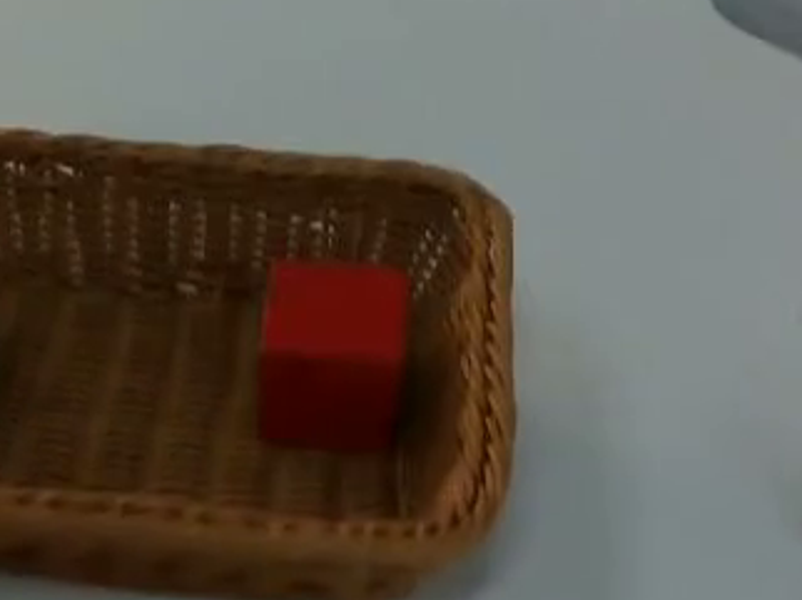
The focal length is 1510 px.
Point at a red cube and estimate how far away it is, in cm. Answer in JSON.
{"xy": [334, 319], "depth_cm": 53.0}
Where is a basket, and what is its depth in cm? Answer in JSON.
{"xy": [103, 459], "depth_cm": 55.3}
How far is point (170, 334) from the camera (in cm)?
60.2
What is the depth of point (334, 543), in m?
0.46
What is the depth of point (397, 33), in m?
0.78
